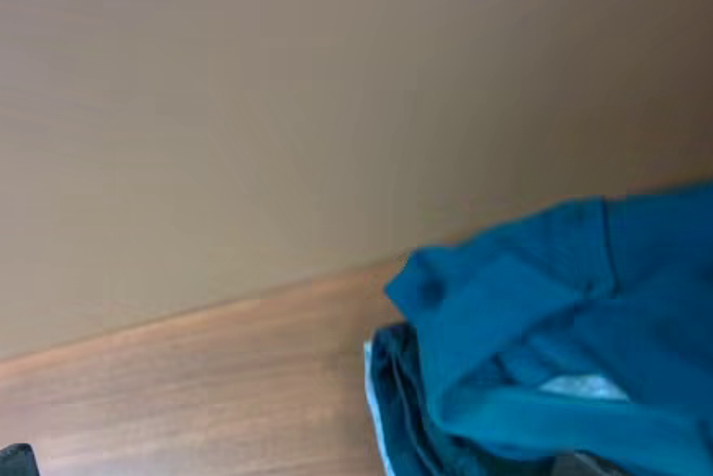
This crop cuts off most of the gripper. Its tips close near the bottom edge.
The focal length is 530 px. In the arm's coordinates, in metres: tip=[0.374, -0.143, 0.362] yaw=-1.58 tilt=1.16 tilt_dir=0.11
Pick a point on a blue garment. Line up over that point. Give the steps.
Blue garment: pixel (612, 290)
Where the gripper would land: below the image
Error right in the image: about 0.136 m
Error up in the image: about 0.173 m
Image right, in the arm's axes = (cos(yaw), sin(yaw)) = (cos(-1.58), sin(-1.58)) = (-0.009, -1.000)
Image up, in the arm's axes = (-sin(yaw), cos(yaw)) = (1.000, -0.009)
Move = error right * image right + error up * image up = 0.136 * (-0.009, -1.000) + 0.173 * (1.000, -0.009) = (0.172, -0.138) m
Target = tip + move = (0.374, -0.143) + (0.172, -0.138) = (0.546, -0.281) m
Length of the move = sqrt(0.172^2 + (-0.138)^2) = 0.221 m
Lined up already (within 0.02 m)? 0.221 >= 0.02, so no
